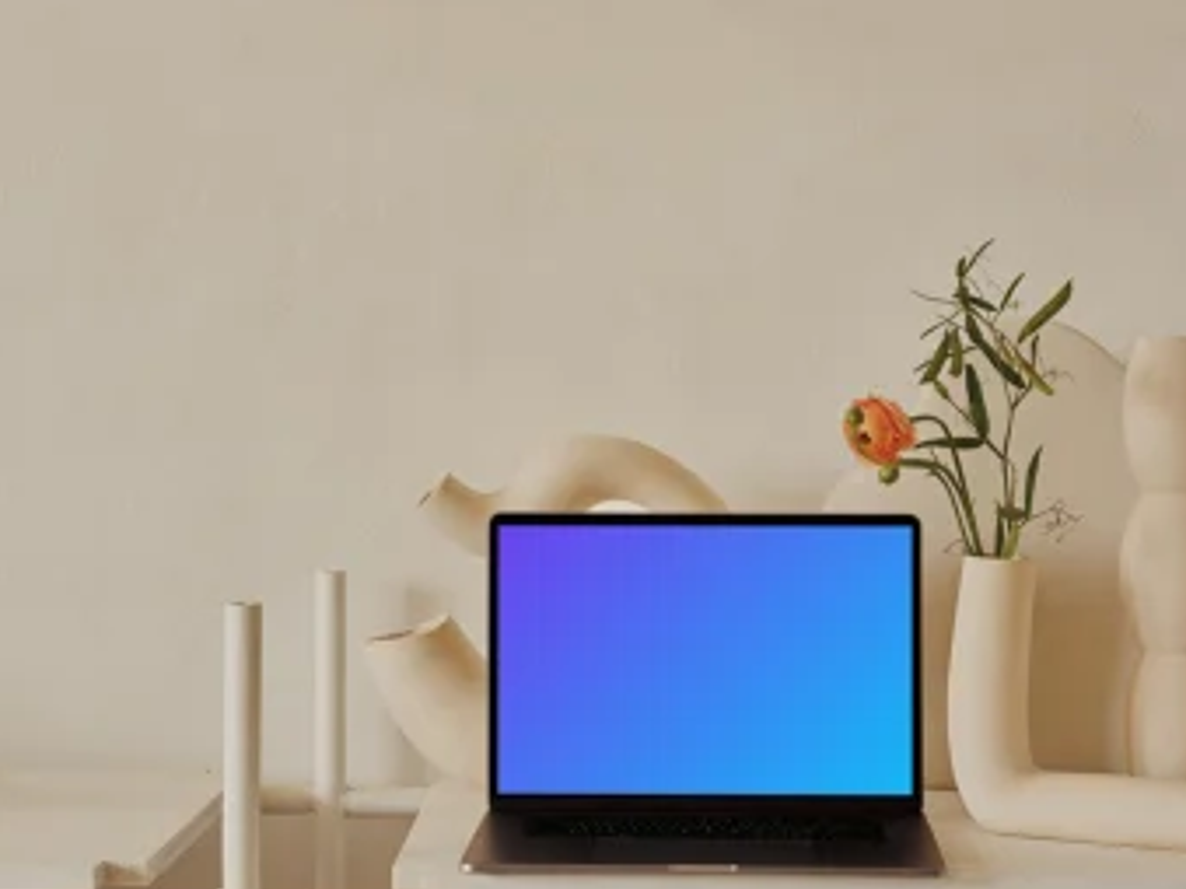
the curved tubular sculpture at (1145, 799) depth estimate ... 2.58 m
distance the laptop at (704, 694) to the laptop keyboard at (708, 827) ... 0.11 m
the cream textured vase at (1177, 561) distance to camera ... 2.69 m
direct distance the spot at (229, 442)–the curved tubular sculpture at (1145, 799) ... 0.91 m
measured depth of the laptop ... 2.67 m
